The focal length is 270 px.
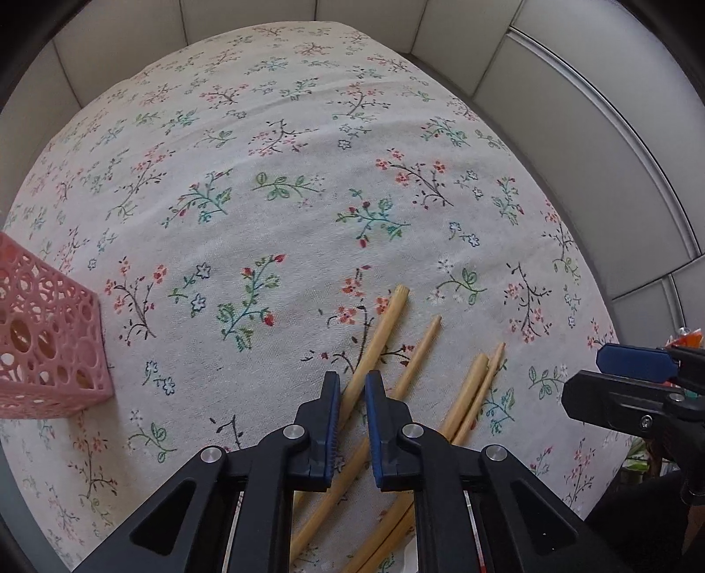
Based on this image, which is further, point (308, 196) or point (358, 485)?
point (308, 196)

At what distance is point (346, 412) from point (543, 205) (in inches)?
9.23

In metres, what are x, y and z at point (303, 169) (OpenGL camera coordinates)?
(-0.034, 0.094, -0.163)

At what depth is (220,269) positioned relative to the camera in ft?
0.450

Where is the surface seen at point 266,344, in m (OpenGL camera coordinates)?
(-0.044, -0.018, -0.131)

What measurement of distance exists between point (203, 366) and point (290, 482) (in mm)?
84

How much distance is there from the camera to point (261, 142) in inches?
6.62

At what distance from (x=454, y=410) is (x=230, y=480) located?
11.4 cm

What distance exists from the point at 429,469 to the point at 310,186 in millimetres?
163

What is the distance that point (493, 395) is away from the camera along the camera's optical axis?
0.141 meters

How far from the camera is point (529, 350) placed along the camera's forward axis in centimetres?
15.1

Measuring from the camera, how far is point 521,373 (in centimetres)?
14.6

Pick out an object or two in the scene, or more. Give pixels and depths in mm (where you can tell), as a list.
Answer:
- pink basket (43,343)
- floral tablecloth (273,185): 156 mm

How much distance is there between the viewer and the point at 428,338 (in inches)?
5.53

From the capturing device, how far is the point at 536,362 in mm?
150

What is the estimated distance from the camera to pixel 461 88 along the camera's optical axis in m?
0.643

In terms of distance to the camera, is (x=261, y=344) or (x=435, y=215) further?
(x=435, y=215)

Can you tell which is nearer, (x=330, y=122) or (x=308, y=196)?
(x=308, y=196)
